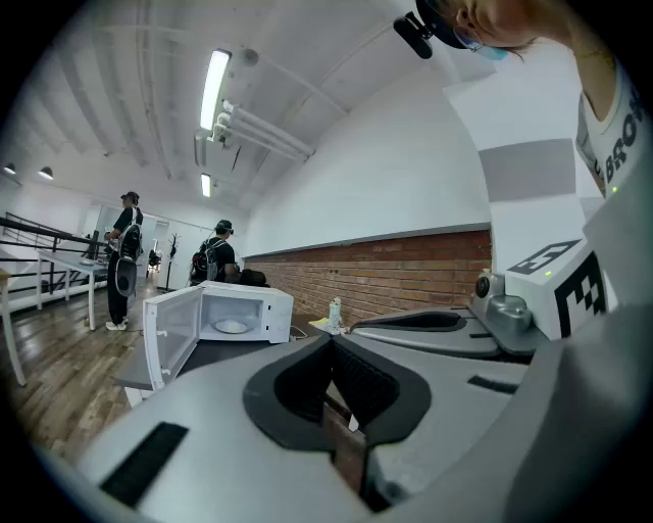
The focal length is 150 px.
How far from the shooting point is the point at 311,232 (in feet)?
5.027

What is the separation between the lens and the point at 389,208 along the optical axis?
2.934 ft

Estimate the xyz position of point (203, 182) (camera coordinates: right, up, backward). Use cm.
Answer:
(-285.1, 175.3, -277.3)

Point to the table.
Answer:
[78, 266]

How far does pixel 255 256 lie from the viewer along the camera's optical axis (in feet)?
11.416

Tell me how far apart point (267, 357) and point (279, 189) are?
3161 mm

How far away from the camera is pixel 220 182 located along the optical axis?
3.225m

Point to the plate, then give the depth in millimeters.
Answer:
[232, 328], 645 millimeters

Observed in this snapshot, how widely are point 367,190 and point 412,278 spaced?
2.241 feet

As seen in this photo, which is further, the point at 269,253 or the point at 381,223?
the point at 269,253

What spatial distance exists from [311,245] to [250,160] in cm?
257.4

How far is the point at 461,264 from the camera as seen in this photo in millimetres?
647

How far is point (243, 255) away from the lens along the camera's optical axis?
4.230 meters

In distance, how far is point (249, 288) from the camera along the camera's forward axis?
770mm

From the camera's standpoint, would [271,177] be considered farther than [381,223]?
Yes

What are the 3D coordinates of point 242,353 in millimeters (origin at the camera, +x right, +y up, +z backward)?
(-362, -404, -545)

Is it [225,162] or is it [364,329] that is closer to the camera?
[364,329]

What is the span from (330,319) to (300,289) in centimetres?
71.0

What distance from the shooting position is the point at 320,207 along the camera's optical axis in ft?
4.884
